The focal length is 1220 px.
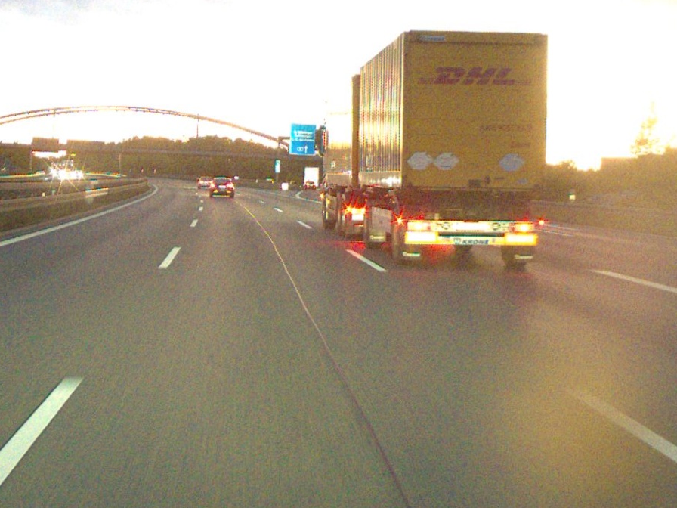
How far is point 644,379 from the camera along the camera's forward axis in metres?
9.60

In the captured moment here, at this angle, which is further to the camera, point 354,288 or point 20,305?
point 354,288

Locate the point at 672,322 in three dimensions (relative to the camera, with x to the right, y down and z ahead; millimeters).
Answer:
(3550, 689, 13289)

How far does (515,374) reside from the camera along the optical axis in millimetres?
9670

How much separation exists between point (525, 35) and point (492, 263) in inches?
162

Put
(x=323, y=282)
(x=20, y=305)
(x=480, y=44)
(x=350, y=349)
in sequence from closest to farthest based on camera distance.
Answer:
(x=350, y=349), (x=20, y=305), (x=323, y=282), (x=480, y=44)

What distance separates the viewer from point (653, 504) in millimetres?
5895

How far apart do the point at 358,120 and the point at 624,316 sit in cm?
1557

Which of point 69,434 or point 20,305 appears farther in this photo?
point 20,305

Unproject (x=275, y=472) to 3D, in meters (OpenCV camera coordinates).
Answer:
(-0.33, 1.08, 6.41)

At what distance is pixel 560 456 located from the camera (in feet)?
22.6

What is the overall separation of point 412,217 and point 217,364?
1106 cm

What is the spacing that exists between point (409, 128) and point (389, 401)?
12540 millimetres

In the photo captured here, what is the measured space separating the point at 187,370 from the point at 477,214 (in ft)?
42.2

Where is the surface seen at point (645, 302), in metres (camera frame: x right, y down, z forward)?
(3.81, 0.56, 15.45)

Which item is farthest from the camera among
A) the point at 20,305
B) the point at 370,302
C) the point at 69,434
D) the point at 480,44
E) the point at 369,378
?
the point at 480,44

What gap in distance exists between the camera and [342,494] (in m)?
5.97

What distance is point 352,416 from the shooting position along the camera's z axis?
7.89m

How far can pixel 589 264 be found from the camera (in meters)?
22.1

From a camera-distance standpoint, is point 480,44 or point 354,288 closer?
point 354,288

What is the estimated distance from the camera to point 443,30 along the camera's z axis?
20.0m

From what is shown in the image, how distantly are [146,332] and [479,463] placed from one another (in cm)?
601

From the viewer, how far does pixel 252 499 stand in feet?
19.3
